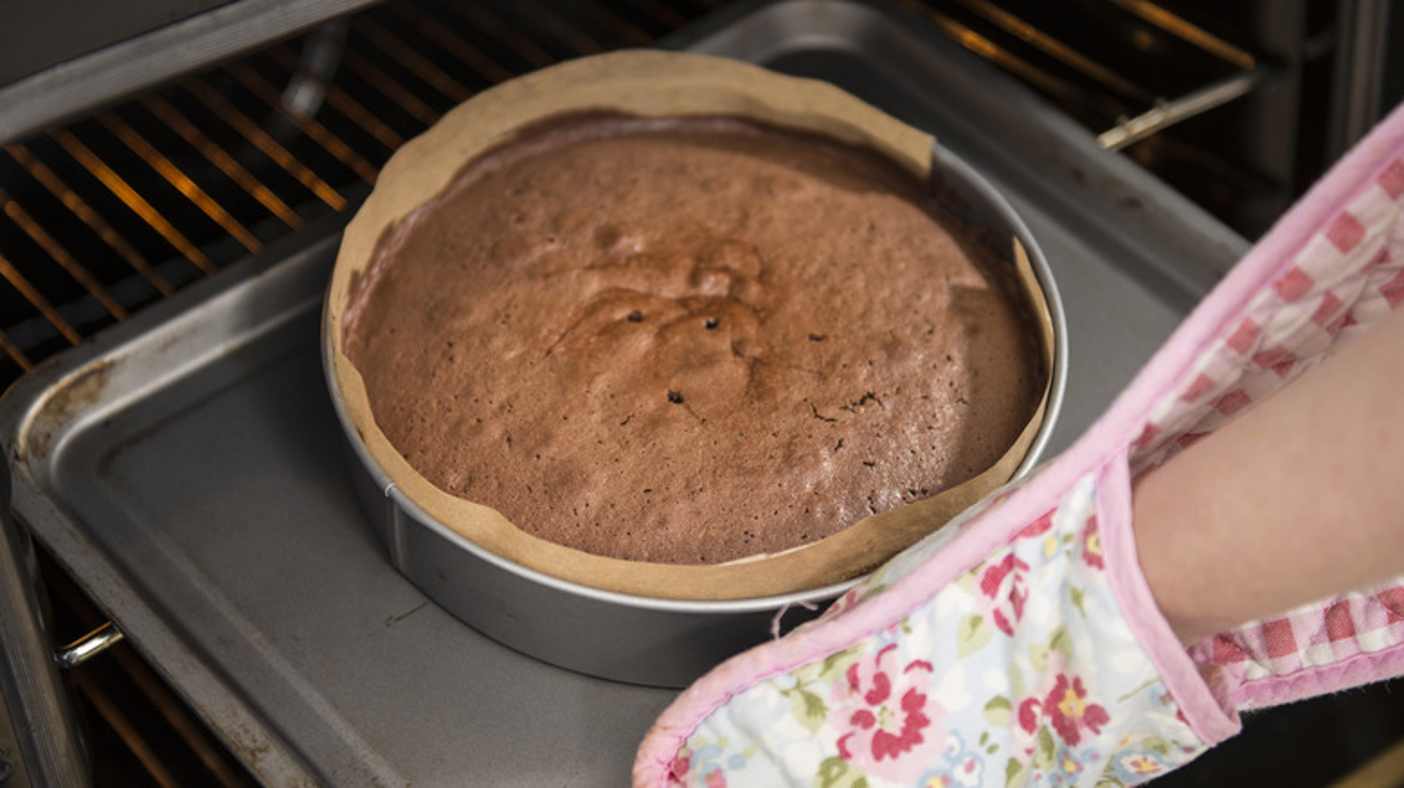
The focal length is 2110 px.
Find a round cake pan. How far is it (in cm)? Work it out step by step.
Location: (647, 619)
Endpoints: (463, 619), (1057, 306)
Span in the image = √((1057 − 463)² + (619 − 306)²) = 671 px
Physical span ≈ 21.5 cm
Distance = focal length × physical span / span in the image = 2110 × 21.5 / 671 = 67.6 cm
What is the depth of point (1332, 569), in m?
0.517
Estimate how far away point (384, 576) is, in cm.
72.4
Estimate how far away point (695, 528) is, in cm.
67.8
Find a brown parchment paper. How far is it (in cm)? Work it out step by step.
Location: (648, 99)
Endpoints: (470, 99), (875, 564)
Span in the image = √((875 − 470)² + (564 − 99)²) = 617 px
Physical span ≈ 22.6 cm
Distance = focal length × physical span / span in the image = 2110 × 22.6 / 617 = 77.3 cm
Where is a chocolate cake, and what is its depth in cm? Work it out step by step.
Location: (688, 340)
Endpoints: (348, 319), (1039, 357)
Span in the image = √((1039 − 348)² + (357 − 319)²) = 692 px
Physical span ≈ 23.8 cm
Distance = focal length × physical span / span in the image = 2110 × 23.8 / 692 = 72.6 cm
